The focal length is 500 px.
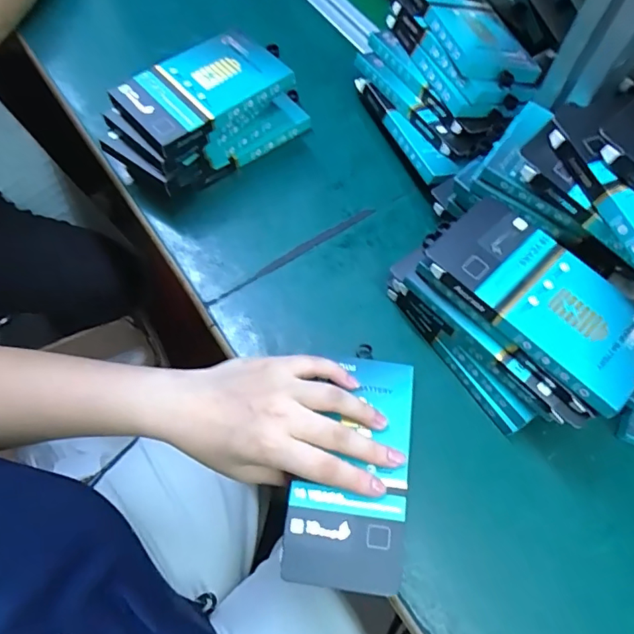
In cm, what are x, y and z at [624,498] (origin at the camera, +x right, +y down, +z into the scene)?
(21.5, 12.7, 34.5)

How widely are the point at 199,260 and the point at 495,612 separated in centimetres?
33.4

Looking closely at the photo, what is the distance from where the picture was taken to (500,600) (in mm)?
322

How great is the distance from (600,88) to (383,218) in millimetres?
184

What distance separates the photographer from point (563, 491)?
346 millimetres

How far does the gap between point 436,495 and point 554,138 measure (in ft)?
0.84

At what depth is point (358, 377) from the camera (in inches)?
14.31

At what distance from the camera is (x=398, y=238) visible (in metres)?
0.43

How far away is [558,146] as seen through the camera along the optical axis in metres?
0.33

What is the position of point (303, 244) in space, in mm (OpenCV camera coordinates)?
(-12, -62, 429)

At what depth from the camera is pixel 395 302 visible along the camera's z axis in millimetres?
402

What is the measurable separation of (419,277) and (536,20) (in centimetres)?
33.7

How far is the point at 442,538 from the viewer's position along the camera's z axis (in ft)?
1.11

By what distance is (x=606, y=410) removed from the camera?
29.7 cm

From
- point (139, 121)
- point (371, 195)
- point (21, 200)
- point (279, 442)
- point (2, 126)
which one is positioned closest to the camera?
point (279, 442)

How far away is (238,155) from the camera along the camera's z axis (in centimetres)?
45.3

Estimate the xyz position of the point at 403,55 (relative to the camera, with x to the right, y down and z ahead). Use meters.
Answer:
(0.082, -0.247, 0.472)

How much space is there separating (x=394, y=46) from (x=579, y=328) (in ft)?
1.06

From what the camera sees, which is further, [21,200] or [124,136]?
[21,200]

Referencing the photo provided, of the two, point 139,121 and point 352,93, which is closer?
point 139,121

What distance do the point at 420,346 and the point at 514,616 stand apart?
0.623 ft

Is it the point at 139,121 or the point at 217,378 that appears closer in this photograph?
the point at 217,378

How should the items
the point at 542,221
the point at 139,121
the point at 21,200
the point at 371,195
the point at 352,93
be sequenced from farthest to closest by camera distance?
the point at 21,200 > the point at 352,93 > the point at 371,195 > the point at 139,121 > the point at 542,221
